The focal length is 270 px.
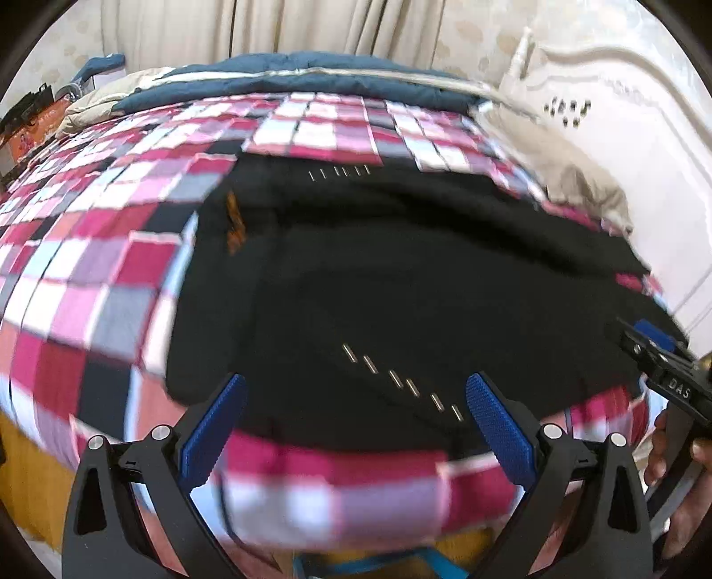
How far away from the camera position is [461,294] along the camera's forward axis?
22.2 cm

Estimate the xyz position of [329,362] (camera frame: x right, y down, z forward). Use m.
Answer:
(-0.017, 0.040, 0.171)

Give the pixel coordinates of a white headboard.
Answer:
(623,111)

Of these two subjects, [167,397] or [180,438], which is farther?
[167,397]

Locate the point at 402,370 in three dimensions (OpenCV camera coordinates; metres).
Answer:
(0.030, 0.047, 0.174)

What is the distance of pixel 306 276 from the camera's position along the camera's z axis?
200mm

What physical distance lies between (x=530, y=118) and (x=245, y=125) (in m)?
0.95

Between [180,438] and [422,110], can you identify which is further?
[422,110]

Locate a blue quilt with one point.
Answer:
(289,80)

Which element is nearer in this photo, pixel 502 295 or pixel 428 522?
pixel 428 522

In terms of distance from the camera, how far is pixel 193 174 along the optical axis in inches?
11.23

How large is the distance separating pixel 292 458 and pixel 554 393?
0.22 metres

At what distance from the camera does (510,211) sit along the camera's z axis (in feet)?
0.88

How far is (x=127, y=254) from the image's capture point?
0.19 meters

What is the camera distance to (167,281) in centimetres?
18.7

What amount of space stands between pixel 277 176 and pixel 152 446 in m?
0.25

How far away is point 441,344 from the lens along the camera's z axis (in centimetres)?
19.0

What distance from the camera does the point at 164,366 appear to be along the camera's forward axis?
0.491 feet

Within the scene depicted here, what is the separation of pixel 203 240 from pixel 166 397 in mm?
138
